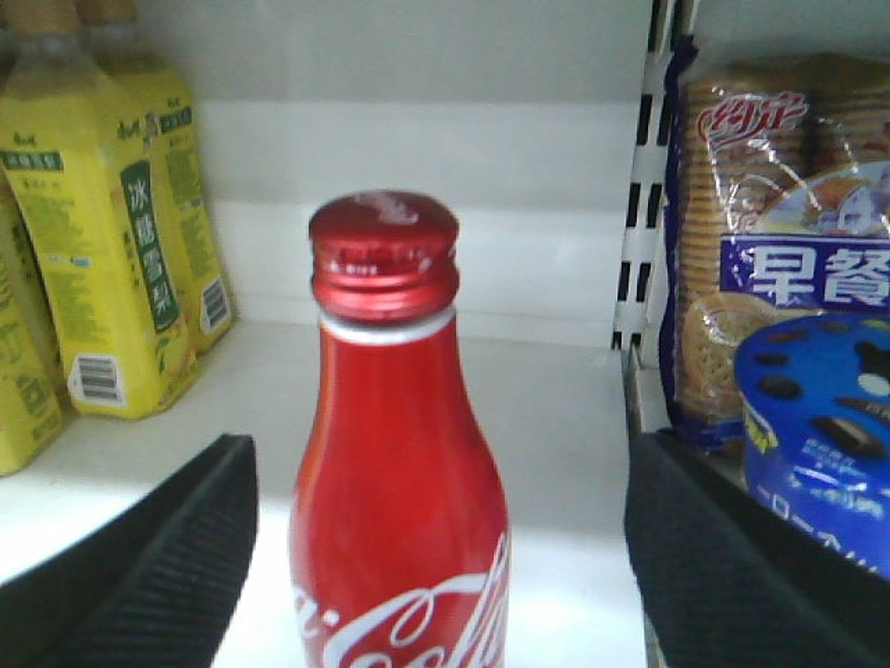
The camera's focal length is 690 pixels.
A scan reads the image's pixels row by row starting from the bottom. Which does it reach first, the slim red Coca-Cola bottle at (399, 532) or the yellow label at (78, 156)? The slim red Coca-Cola bottle
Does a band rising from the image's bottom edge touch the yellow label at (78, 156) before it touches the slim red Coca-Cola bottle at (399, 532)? No
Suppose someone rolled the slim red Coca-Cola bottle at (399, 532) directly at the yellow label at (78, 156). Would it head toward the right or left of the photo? Left
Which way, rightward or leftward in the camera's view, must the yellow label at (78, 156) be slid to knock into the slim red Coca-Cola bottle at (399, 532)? Rightward
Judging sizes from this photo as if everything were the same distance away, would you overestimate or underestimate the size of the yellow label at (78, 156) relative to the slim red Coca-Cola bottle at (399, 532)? Underestimate
